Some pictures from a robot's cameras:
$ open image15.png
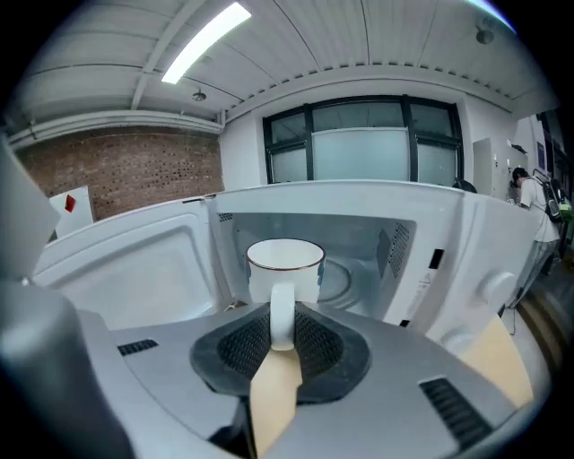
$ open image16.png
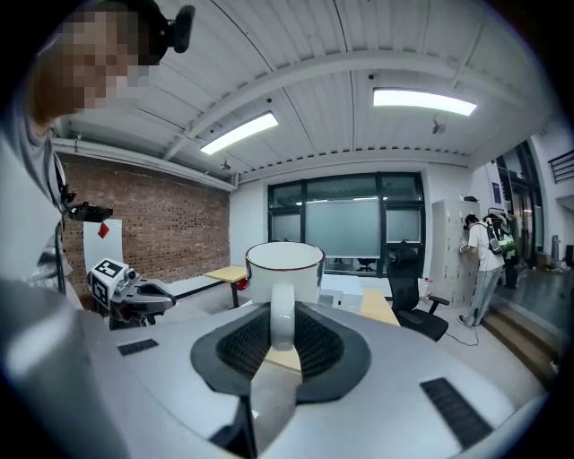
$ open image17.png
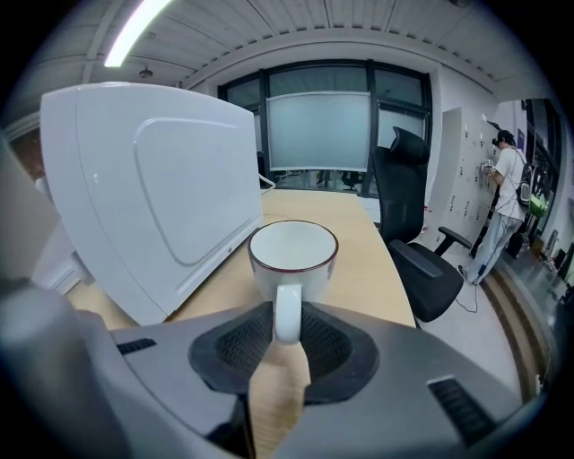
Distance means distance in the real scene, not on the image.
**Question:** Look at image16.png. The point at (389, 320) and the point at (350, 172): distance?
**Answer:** 2.98 m

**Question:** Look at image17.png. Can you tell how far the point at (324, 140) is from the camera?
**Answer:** 1.93 m

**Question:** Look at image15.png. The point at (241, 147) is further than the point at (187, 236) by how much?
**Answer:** 2.34 m

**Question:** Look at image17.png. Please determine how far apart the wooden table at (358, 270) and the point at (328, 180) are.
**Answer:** 2.38 m

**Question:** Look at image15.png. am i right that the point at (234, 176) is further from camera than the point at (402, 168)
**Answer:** Yes

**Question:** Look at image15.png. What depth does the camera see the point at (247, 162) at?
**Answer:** 2.62 m

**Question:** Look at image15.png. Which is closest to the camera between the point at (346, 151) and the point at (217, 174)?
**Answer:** The point at (346, 151)

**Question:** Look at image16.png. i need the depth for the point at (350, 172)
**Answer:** 2.77 m

